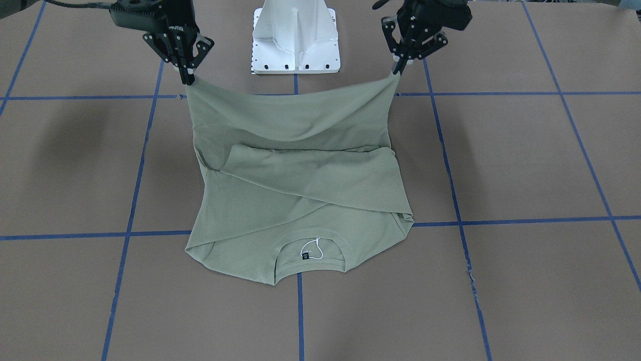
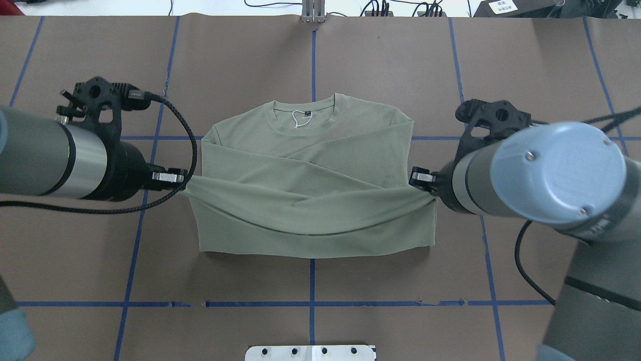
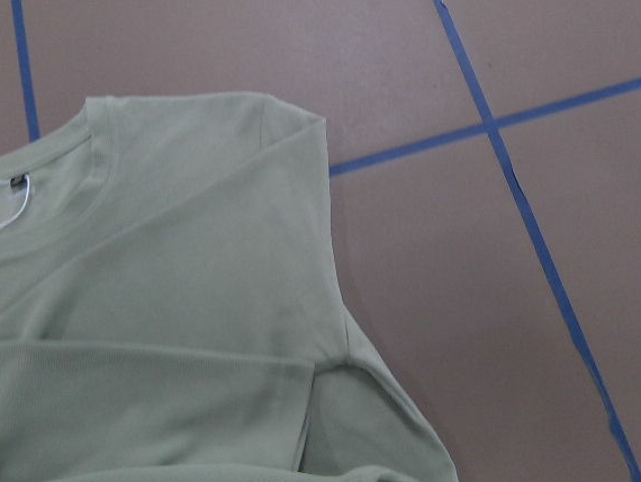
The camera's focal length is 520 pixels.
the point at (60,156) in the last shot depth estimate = 47.0 cm
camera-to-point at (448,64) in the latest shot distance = 47.6 cm
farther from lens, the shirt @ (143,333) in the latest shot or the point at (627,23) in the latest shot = the point at (627,23) in the latest shot
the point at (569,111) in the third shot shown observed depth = 45.6 cm
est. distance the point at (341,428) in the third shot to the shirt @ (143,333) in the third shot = 17.2 cm
